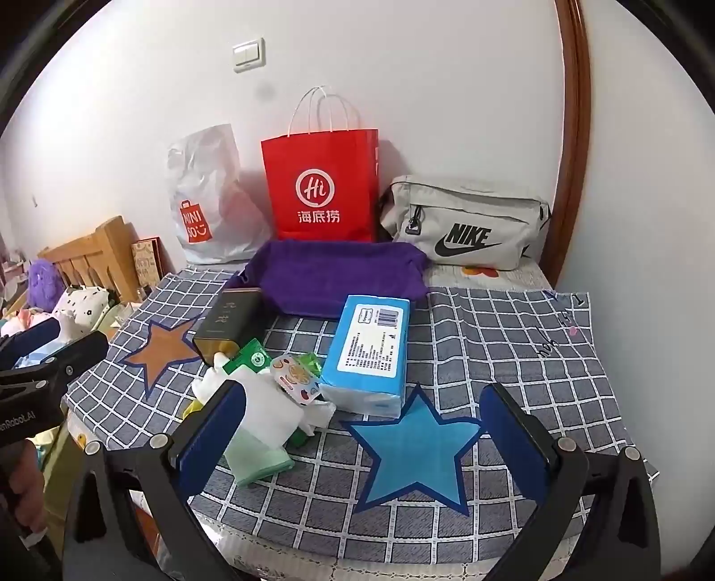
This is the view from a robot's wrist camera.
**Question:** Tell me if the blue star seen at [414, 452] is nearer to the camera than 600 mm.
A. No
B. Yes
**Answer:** B.

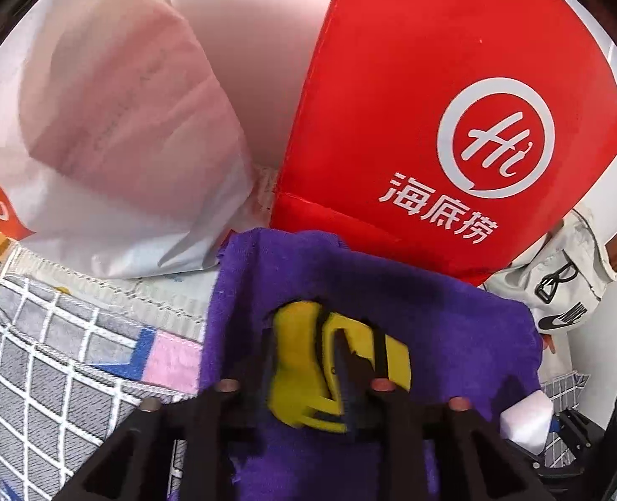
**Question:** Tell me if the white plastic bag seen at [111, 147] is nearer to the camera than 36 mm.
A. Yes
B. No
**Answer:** B.

